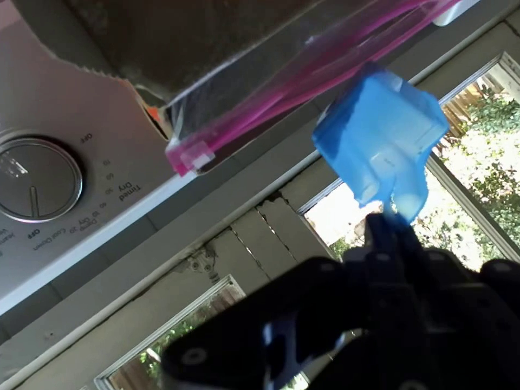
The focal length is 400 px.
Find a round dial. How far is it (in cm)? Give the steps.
Position in the image: (33, 169)
Edge pixels: (33, 138), (33, 222)
Span in pixels = 222 − 138 = 84 px
Actual span ≈ 6.8 cm
Depth = focal length × actual span / span in pixels = 400 × 6.8 / 84 = 32.4 cm
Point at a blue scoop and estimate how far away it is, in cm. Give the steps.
Position in the image: (382, 126)
Edge pixels: (354, 193), (413, 87)
Span in pixels = √((413 − 354)² + (193 − 87)²) = 121 px
Actual span ≈ 4.8 cm
Depth = focal length × actual span / span in pixels = 400 × 4.8 / 121 = 15.9 cm
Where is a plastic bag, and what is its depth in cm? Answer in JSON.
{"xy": [314, 79], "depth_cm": 22.6}
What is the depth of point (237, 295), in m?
0.637
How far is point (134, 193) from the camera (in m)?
0.368
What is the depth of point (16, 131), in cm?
32.3
